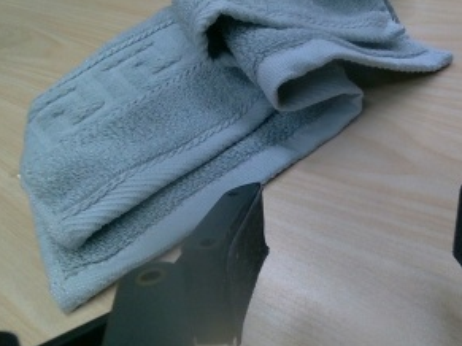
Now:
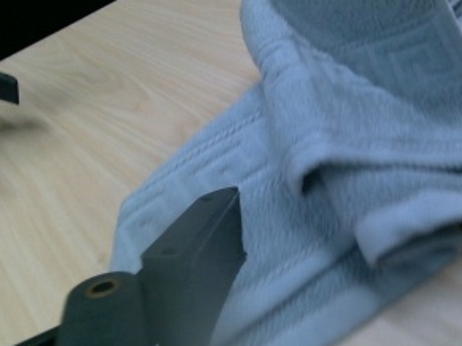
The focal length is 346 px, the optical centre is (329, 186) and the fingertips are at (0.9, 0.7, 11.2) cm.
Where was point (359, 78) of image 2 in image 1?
out of view
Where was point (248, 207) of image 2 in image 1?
[164, 92]
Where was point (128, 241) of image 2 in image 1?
[40, 132]
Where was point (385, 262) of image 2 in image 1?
[289, 107]
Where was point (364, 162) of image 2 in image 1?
[262, 20]
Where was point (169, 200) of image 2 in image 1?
[82, 93]
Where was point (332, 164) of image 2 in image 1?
[231, 17]
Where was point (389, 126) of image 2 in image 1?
[288, 5]
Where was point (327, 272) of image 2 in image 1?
[243, 139]
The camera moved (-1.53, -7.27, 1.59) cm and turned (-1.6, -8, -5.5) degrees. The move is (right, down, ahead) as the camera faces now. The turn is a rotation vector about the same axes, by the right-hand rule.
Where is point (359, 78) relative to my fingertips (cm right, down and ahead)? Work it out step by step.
Same point in image 1: out of view, so can't triangulate
Depth by eye ≈ 18.4 cm
Right of the camera = (x - centre x) * depth / focal length = (359 - 329) * 18.4 / 346 = 1.6 cm
Down from the camera = (y - centre y) * depth / focal length = (78 - 186) * 18.4 / 346 = -5.7 cm
Offset = (right, down, depth) - fingertips = (1.6, -5.7, 18.4) - (0.9, 0.7, 11.2) = (0.7, -6.4, 7.2) cm
Between the fingers? no
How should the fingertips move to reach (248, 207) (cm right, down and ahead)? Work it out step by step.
Same point in image 1: (164, 92)
Lens distortion: small
Without the rotation = (164, 92) rotated by (1.6, 8, 5.5) degrees = (228, 74)
Parallax in y = 74 - 207 = -133 px
Pixels from centre = 74 - 186 = -112 px
Depth = (focal length * move down - pixels from centre * move ahead) / parallax = (346 * (-7.27) - (-112) * 1.59) / (-133) = (-2515.42 - (-178.08)) / (-133) = -2337.34 / (-133) = 17.6 cm
Right of the camera = (x - centre x) * depth / focal length = (248 - 329) * 17.6 / 346 = -4.1 cm
Down from the camera = (y - centre y) * depth / focal length = (207 - 186) * 17.6 / 346 = 1.1 cm
Offset = (right, down, depth) - fingertips = (-4.1, 1.1, 17.6) - (0.9, 0.7, 11.2) = (-5.0, 0.4, 6.4) cm
Between the fingers? no
